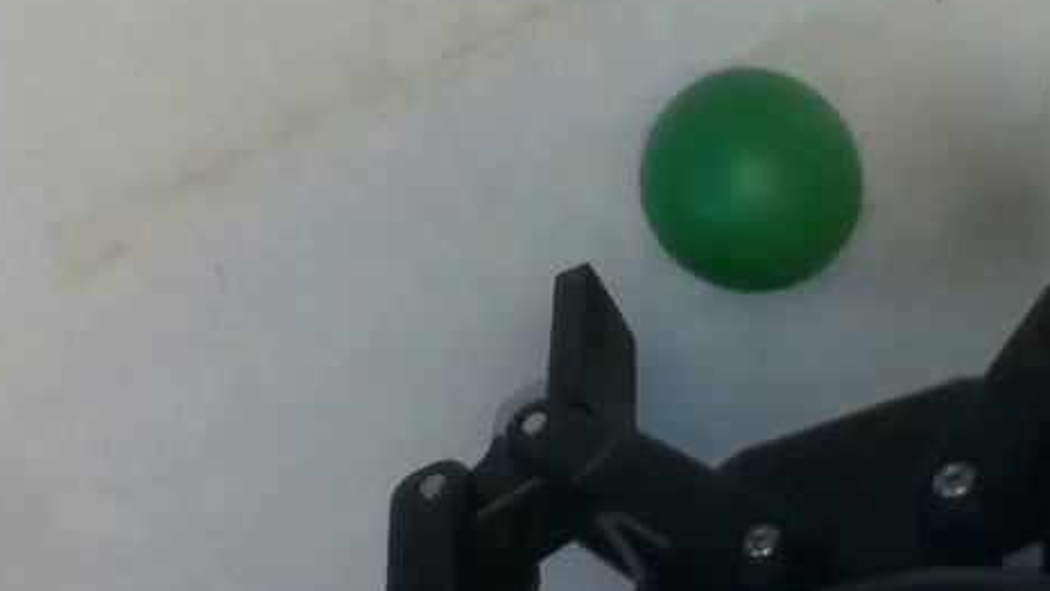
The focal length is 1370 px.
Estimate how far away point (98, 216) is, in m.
0.318
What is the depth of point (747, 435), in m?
0.320
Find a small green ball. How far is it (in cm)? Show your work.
Position in the image: (752, 175)
Opposite edges: (641, 180), (861, 180)
Apparent size = 861 - 641 = 220 px
True size ≈ 4.1 cm
Depth = focal length * true size / apparent size = 1370 * 4.1 / 220 = 25.5 cm
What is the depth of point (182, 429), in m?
0.342
